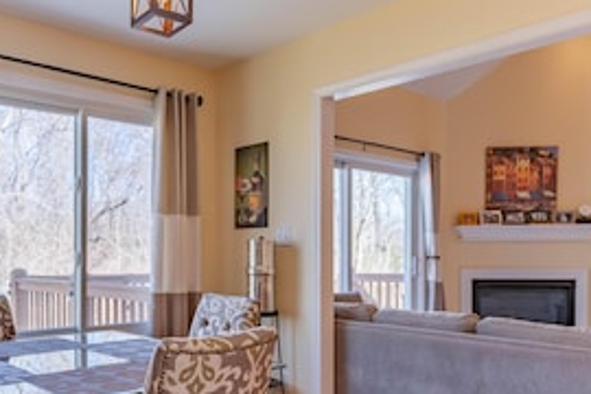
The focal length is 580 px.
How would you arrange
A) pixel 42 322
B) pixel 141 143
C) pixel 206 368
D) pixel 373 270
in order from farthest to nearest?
1. pixel 373 270
2. pixel 141 143
3. pixel 42 322
4. pixel 206 368

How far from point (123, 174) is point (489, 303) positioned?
441cm

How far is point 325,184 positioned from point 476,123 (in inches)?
135

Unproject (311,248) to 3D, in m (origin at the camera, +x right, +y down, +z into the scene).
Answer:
(0.07, 0.35, 3.91)

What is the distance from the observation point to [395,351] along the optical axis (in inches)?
142

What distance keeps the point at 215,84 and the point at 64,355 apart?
9.13ft

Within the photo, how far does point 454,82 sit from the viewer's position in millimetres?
6644

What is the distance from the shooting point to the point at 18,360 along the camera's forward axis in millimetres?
2322

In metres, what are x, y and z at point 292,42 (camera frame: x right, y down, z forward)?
(-0.07, -1.02, 4.19)

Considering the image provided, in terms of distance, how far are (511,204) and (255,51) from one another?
3796mm

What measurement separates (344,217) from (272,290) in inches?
70.7

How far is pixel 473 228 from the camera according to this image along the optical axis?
674cm

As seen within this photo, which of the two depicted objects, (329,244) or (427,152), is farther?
(427,152)

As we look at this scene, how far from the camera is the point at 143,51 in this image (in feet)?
13.8

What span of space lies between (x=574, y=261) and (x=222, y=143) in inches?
165

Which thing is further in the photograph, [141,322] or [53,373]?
[141,322]

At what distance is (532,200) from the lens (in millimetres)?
6940

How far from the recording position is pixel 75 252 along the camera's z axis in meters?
3.73

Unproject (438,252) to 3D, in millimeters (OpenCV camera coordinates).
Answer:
(1419, 627, 6509)

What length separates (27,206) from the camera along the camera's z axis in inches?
139

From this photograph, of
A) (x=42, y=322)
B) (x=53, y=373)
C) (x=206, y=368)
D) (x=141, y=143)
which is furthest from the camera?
(x=141, y=143)

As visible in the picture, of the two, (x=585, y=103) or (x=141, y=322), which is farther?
(x=585, y=103)

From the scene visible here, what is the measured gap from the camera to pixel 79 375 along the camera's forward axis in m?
2.10
